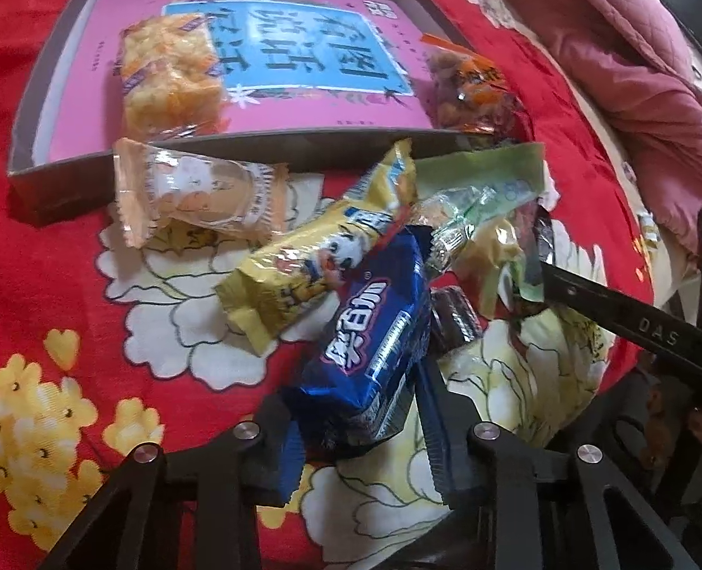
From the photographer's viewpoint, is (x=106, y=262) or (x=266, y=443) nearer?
(x=266, y=443)

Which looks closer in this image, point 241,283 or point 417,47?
point 241,283

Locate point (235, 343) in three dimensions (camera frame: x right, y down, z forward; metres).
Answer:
(-0.044, 0.022, 0.123)

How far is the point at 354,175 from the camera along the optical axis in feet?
0.549

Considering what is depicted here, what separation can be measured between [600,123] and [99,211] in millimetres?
682

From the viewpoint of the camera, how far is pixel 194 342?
0.117 m

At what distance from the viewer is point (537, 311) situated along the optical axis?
0.611 feet

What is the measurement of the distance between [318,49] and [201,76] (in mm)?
112

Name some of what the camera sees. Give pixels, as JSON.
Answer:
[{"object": "shallow box", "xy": [37, 173]}]

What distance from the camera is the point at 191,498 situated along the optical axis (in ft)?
0.215

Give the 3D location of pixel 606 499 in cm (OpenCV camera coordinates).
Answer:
(5.4, 4.7, 4.8)

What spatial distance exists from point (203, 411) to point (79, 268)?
0.071 metres

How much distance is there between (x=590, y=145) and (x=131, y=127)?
50.4 centimetres

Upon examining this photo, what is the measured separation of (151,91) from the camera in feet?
0.349

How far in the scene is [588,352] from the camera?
0.208 m

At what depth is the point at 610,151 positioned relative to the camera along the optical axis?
41.0cm

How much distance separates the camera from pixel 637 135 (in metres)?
0.434

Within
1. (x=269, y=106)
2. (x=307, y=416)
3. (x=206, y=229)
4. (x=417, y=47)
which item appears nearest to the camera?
(x=307, y=416)
